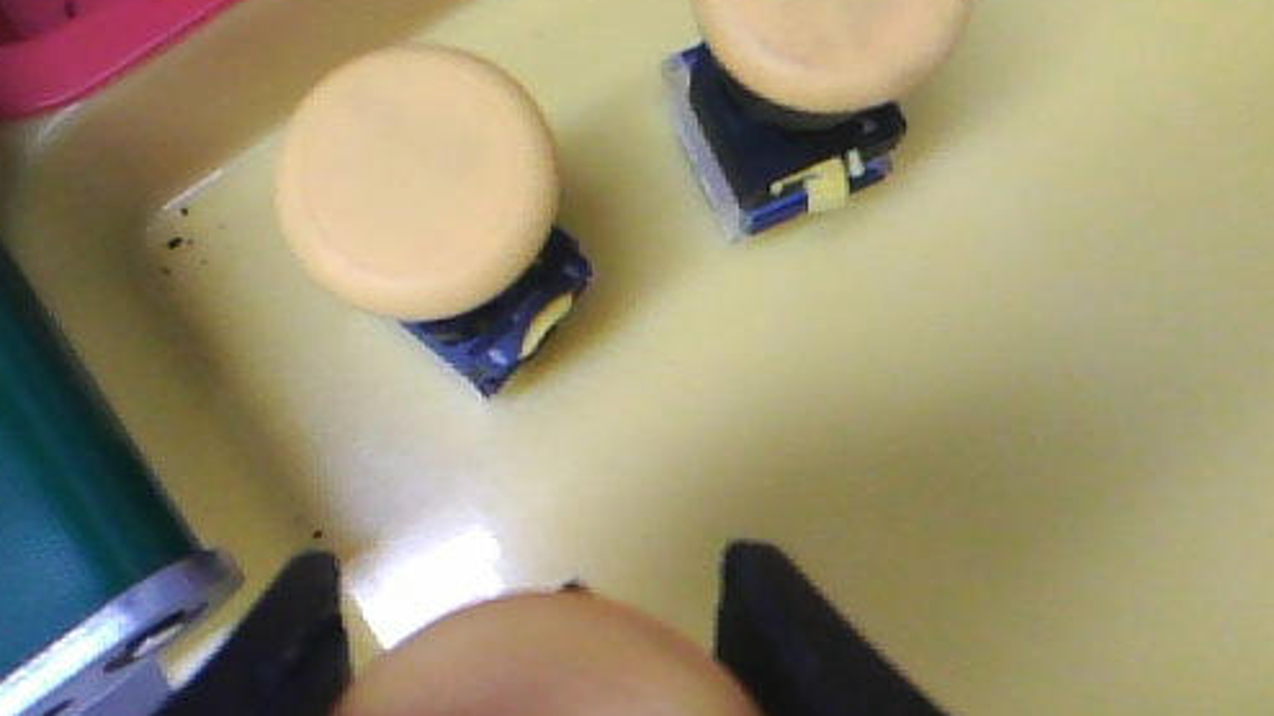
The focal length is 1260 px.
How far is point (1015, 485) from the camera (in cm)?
23.3
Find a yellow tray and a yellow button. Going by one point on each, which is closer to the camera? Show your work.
Yellow tray: at (1033, 397), depth ~ 23.6 cm
Yellow button: at (420, 176), depth ~ 17.0 cm
Depths: 17.0 < 23.6
Answer: yellow button
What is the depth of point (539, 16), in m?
0.259
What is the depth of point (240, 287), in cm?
25.0
